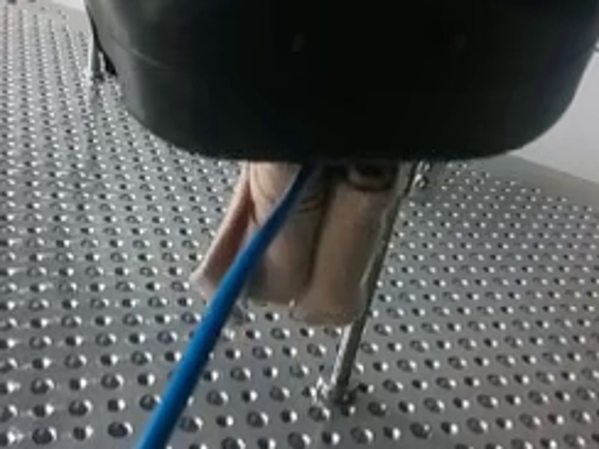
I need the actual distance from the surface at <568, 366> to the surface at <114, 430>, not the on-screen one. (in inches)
approx. 9.2 inches

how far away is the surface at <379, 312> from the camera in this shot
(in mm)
approx. 400 millimetres

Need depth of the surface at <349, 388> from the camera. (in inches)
approx. 13.4 inches

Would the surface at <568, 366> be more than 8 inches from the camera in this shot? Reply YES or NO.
YES

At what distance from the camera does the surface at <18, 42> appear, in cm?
approx. 68.1 centimetres

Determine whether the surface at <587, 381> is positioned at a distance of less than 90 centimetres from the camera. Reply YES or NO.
YES

